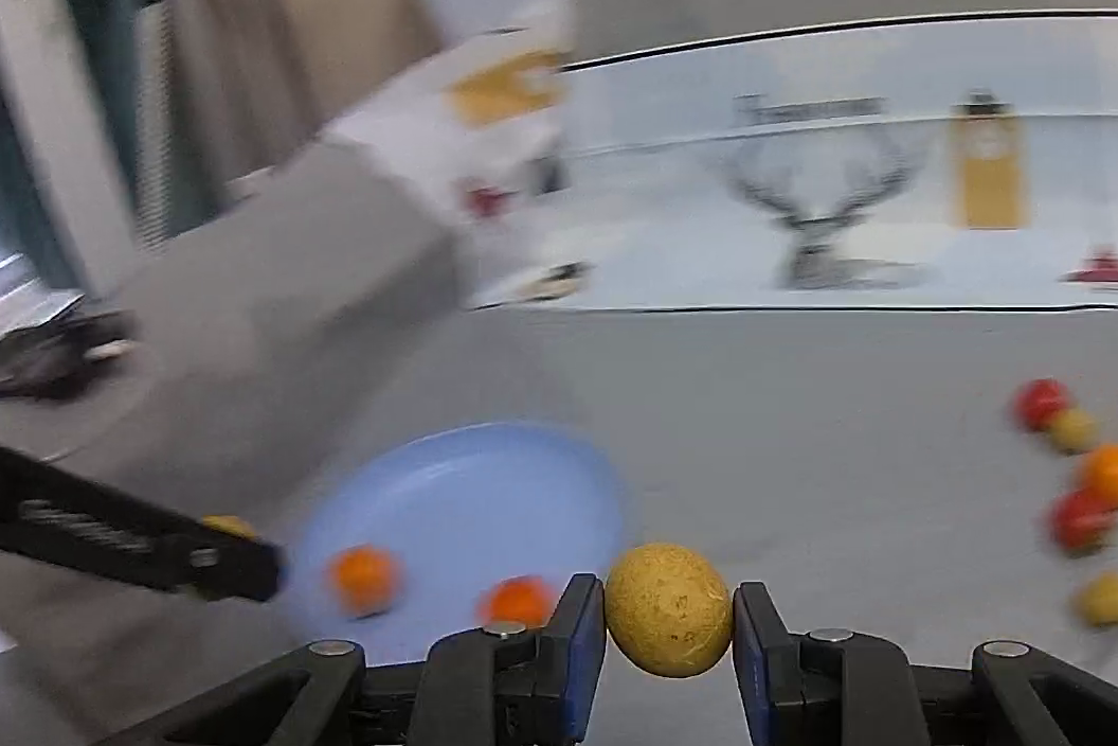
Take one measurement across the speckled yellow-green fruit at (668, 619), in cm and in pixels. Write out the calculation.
Real size ≈ 2.4 cm
Opposite edges: (668, 544), (668, 676)
Apparent size = 676 - 544 = 132 px
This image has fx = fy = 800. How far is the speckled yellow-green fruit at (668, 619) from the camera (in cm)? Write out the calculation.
Distance from the camera = focal length · real size / apparent size = 800 · 2.4 / 132 = 14.5 cm
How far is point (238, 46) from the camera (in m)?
0.899
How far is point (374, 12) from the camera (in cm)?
96.1
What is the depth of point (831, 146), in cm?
67.2
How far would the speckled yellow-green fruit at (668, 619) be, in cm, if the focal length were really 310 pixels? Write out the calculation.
Distance from the camera = focal length · real size / apparent size = 310 · 2.4 / 132 = 5.6 cm
